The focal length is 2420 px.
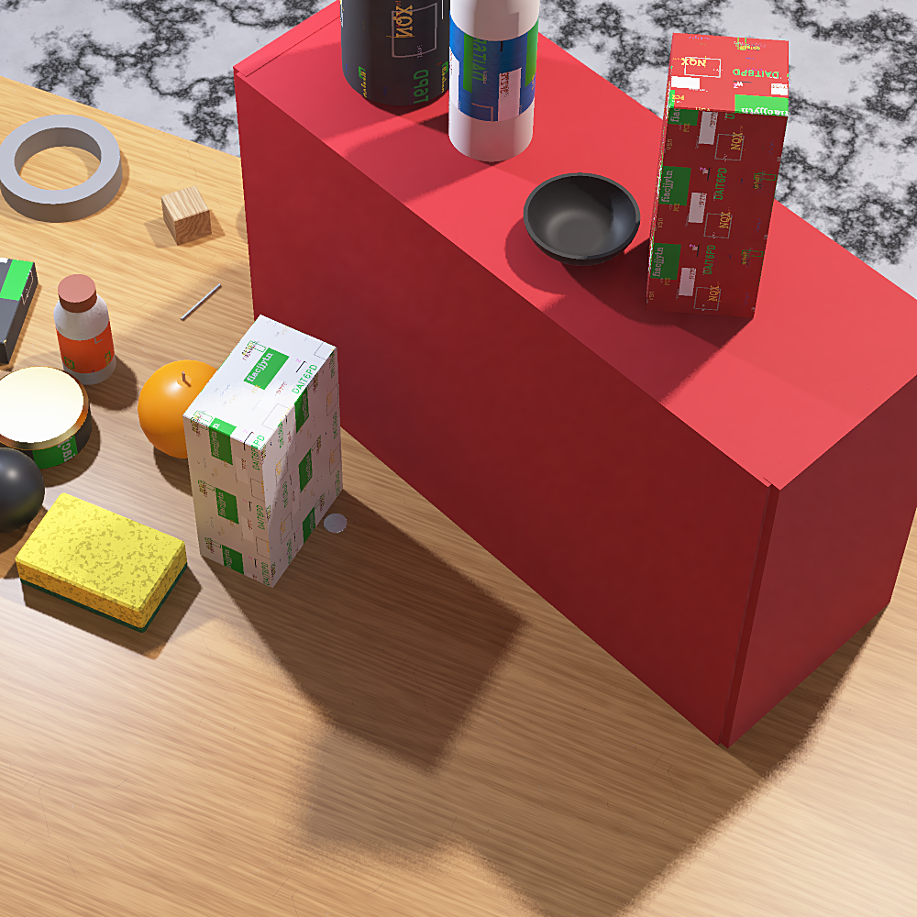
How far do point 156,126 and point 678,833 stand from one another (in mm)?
1582

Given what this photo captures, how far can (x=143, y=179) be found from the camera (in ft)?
6.989

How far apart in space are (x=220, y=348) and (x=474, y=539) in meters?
0.286

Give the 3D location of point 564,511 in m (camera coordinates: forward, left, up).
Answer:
(1.760, -0.077, -0.038)

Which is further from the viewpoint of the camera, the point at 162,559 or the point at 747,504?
the point at 162,559

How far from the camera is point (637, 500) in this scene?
65.73 inches

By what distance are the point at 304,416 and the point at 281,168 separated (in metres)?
0.184

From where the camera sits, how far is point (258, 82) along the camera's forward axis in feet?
5.729

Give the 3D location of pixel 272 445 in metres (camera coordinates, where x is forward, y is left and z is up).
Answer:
(1.748, 0.134, 0.010)

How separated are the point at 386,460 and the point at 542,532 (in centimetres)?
18.7

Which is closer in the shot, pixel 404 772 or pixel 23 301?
pixel 404 772

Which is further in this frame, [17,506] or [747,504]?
[17,506]

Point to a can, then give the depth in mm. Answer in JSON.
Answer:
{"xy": [44, 414], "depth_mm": 1927}

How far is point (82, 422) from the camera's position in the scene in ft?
6.324

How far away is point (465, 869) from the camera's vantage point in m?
1.729

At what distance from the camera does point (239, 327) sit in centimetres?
202.9

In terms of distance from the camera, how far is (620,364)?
1593 mm

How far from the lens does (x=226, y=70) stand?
3126mm
